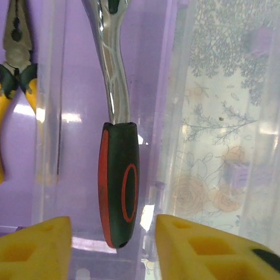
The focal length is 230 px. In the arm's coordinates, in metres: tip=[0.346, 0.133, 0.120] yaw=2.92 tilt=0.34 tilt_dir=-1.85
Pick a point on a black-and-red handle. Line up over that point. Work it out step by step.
Black-and-red handle: at (120, 181)
Spot straight below the gripper: (112, 212)
Error right in the image ~ 0.004 m
Error up in the image ~ 0.015 m
Image right, in the arm's axes = (cos(yaw), sin(yaw)) = (cos(2.92), sin(2.92)) = (-0.976, 0.220)
Image up, in the arm's axes = (-sin(yaw), cos(yaw)) = (-0.220, -0.976)
Move = error right * image right + error up * image up = 0.004 * (-0.976, 0.220) + 0.015 * (-0.220, -0.976) = (-0.007, -0.014) m
Goal = tip + move = (0.346, 0.133) + (-0.007, -0.014) = (0.339, 0.119) m
Length of the move = sqrt((-0.007)**2 + (-0.014)**2) = 0.016 m
Lined up before moving (within 0.02 m)? 0.016 < 0.02, so yes
